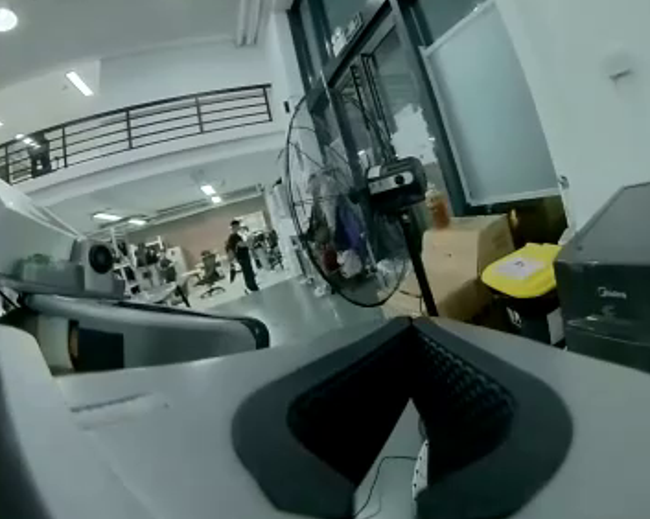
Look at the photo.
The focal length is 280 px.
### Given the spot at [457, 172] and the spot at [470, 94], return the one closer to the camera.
the spot at [470, 94]

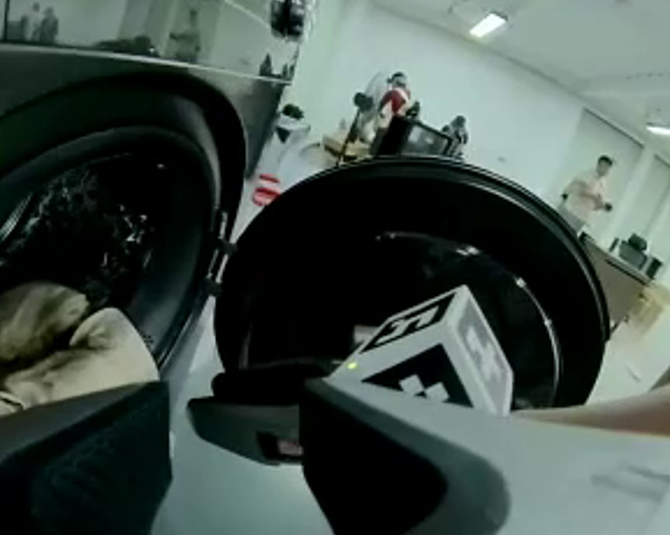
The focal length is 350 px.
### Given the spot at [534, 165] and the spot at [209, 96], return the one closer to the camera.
the spot at [209, 96]

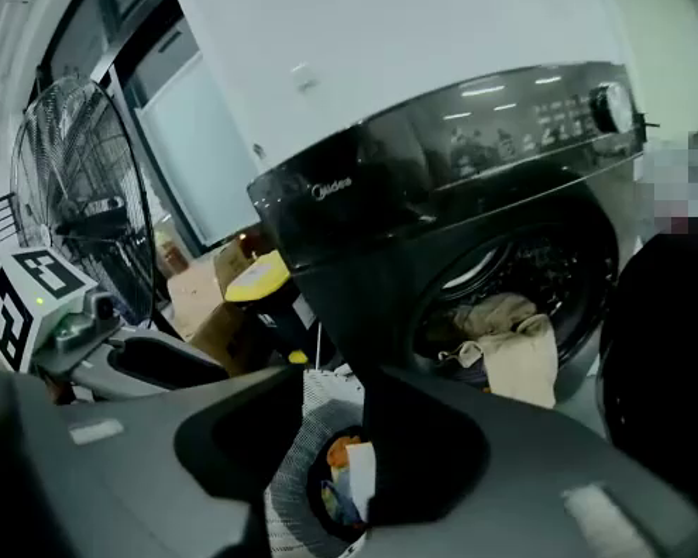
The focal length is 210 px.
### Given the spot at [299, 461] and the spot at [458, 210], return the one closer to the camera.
the spot at [458, 210]

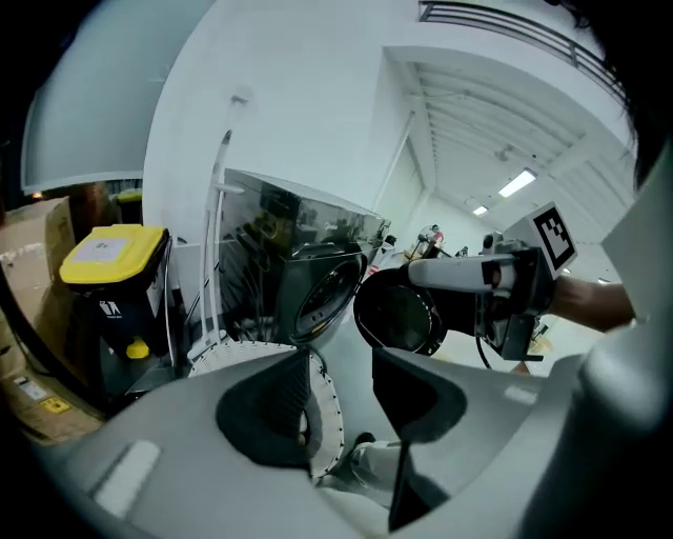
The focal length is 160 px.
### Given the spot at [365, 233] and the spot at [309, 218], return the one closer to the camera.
the spot at [309, 218]

